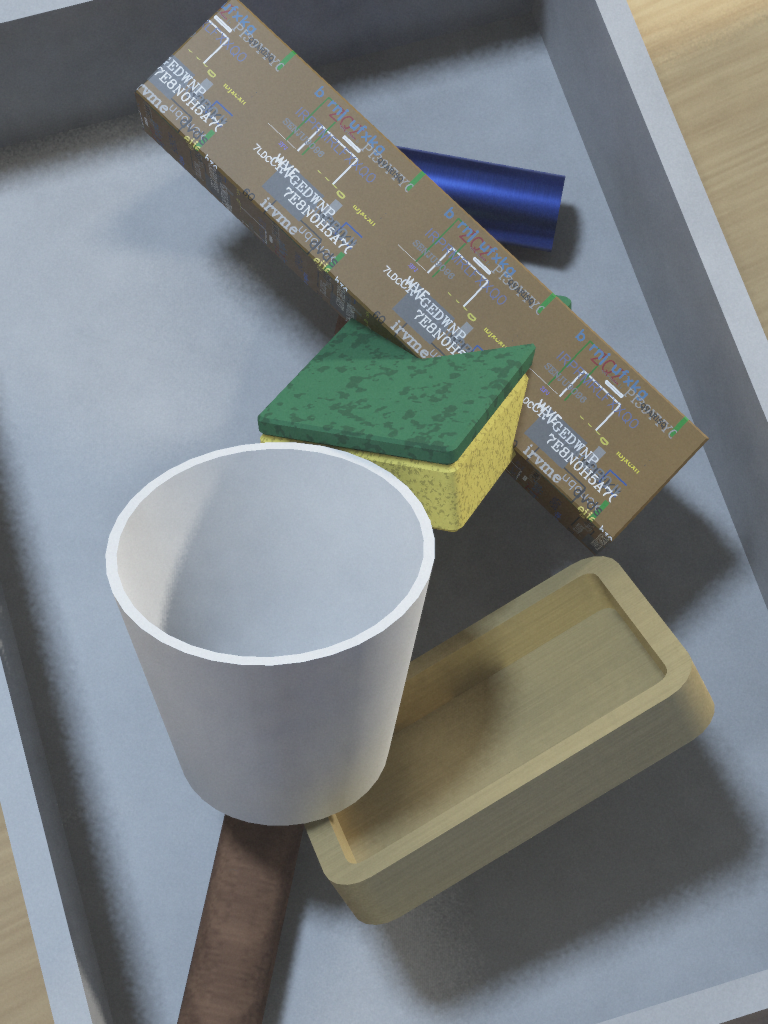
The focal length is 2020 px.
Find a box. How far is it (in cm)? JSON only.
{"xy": [410, 264], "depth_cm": 62.0}
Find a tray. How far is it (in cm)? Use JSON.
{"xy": [513, 736], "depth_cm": 60.0}
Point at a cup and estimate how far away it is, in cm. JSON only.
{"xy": [274, 591], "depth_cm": 60.9}
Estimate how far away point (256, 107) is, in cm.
62.5
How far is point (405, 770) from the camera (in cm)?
61.1
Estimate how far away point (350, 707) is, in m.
0.545
